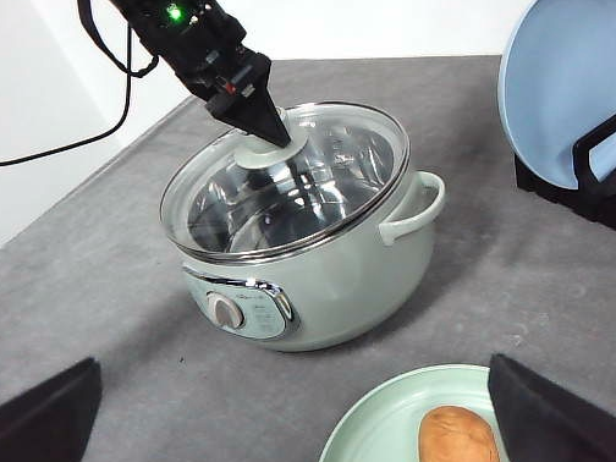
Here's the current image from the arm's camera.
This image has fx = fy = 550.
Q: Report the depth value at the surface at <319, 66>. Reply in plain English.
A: 1020 mm, roughly.
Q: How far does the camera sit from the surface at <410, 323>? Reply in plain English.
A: Depth: 514 mm.
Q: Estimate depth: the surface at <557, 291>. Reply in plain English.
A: Estimated at 491 mm.
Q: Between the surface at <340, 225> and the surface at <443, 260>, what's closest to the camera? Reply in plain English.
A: The surface at <340, 225> is in front.
